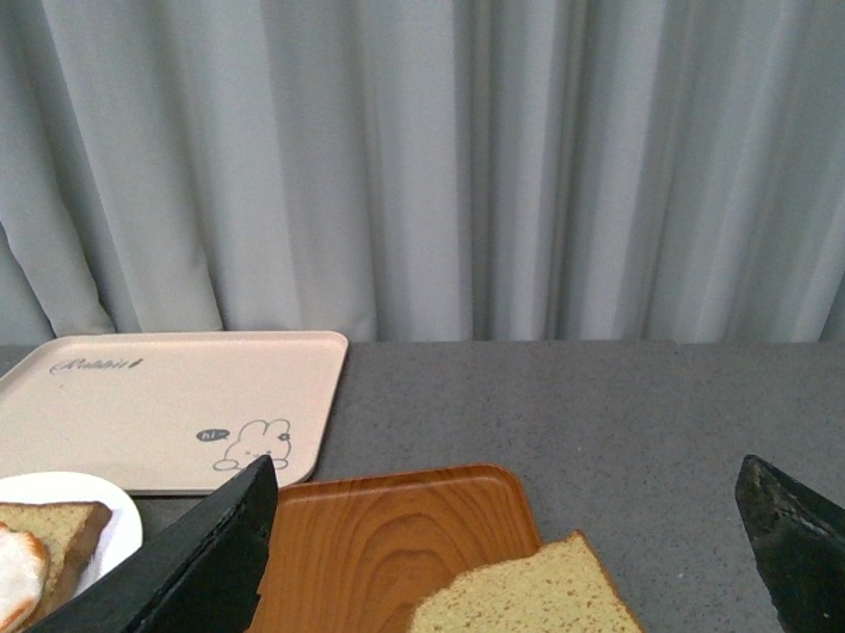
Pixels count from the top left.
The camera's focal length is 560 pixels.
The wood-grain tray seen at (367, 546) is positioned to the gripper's left.
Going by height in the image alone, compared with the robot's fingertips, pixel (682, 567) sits lower.
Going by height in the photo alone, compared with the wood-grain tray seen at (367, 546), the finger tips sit higher.
